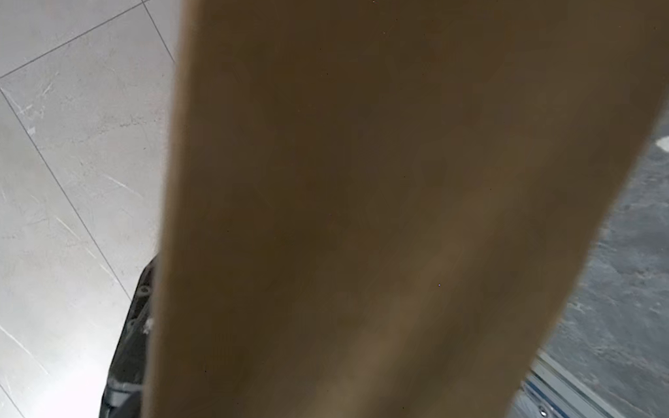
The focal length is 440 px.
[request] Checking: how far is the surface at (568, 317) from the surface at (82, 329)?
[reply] 0.727 m
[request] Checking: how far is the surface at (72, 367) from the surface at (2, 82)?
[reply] 0.458 m
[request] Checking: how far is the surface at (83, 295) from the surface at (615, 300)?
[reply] 0.739 m
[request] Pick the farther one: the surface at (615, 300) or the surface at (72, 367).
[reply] the surface at (72, 367)
